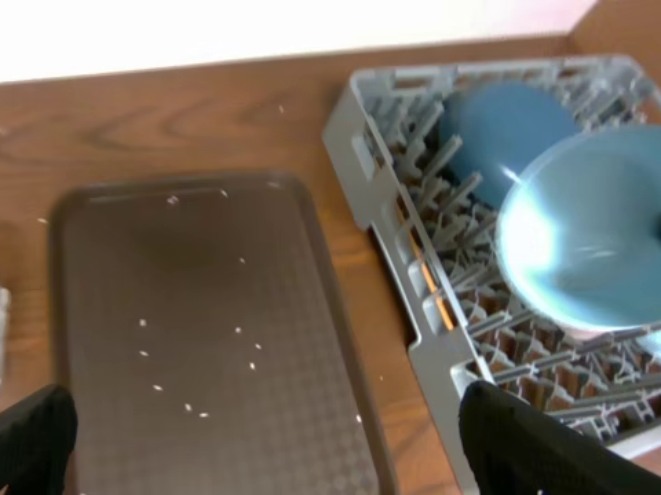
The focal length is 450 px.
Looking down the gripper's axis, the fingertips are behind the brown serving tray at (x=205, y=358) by 0.286m.
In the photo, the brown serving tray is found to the left of the gripper.
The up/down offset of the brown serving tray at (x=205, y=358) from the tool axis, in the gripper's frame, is 0.228m down.
